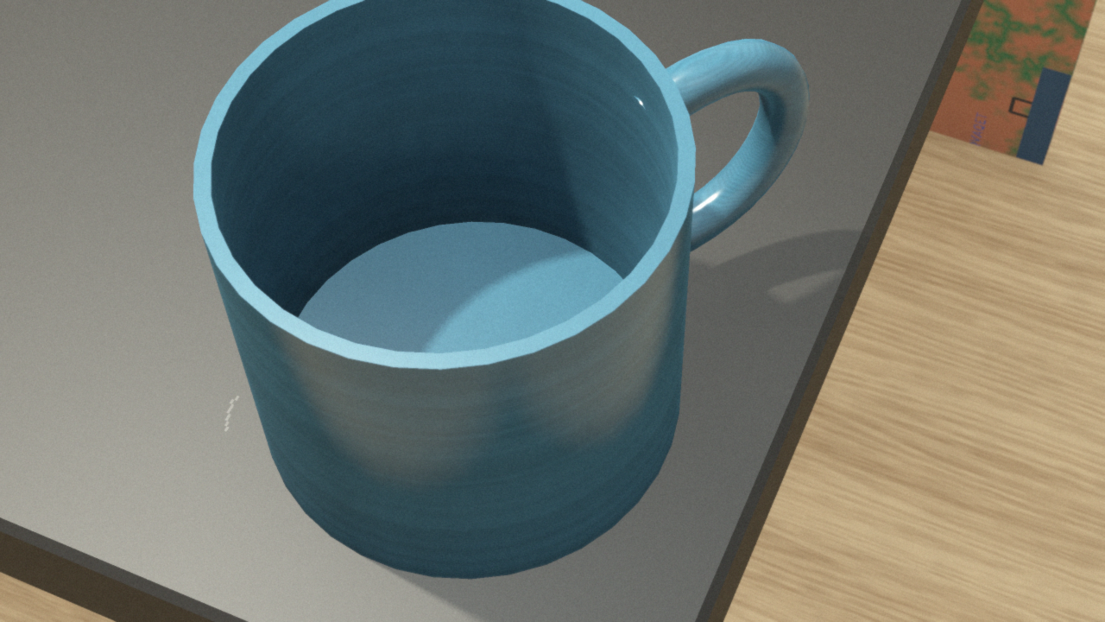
What depth does the camera see the mug at (469, 244) at? Round it.

39 cm

Determine whether point (1027, 141) is positioned at a distance of less than 300 cm from the camera.

Yes

Which of these two is further from the camera: point (268, 390), point (487, 302)?

Point (487, 302)

Any idea how far the mug at (469, 244) is from point (181, 199)? Round it.

7 cm

